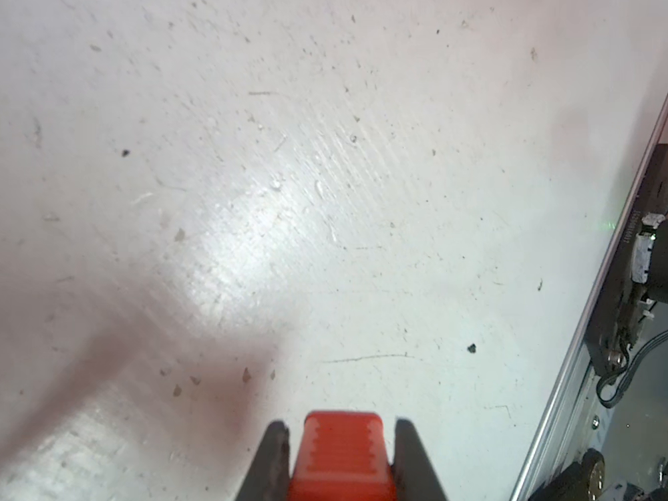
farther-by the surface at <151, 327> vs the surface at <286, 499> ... 1 inch.
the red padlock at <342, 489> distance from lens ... 3 inches.
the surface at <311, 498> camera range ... 3 inches.
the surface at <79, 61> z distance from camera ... 3 inches.
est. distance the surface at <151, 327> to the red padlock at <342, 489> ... 2 inches.
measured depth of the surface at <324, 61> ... 5 inches.
